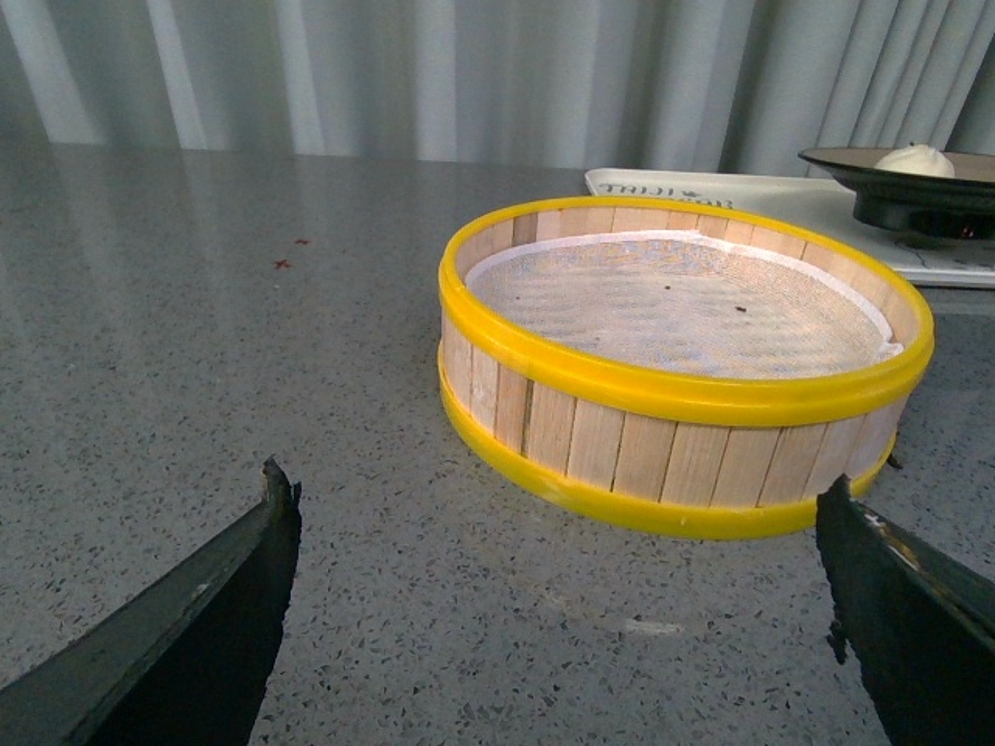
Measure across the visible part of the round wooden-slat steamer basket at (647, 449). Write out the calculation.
True size: about 18.1 cm
Edges: (442, 329), (902, 406)
Size in pixels = sqrt((902 - 442)^2 + (406 - 329)^2) = 466 px
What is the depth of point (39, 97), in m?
0.69
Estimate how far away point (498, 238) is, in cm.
34.6
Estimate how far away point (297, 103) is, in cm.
70.3
